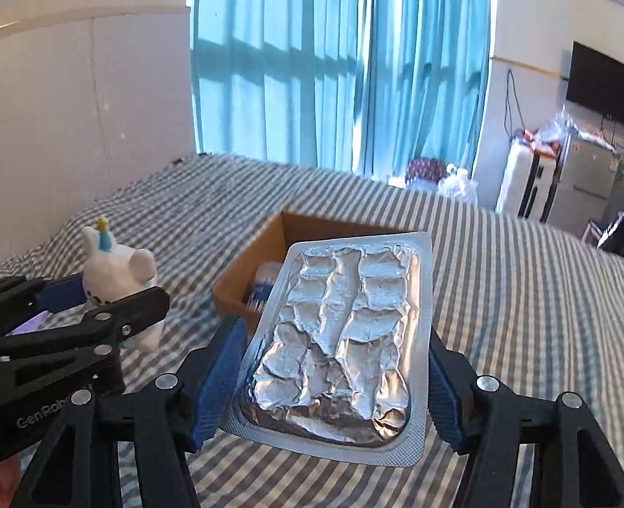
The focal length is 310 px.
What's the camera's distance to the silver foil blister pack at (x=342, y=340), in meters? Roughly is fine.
0.10 m
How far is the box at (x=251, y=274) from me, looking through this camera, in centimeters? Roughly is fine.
41 cm
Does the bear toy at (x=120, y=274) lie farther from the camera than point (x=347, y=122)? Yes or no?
No
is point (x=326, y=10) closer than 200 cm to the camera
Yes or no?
Yes
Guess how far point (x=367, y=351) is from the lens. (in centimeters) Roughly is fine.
10 cm
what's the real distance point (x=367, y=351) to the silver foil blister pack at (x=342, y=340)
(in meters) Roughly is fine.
0.01 m
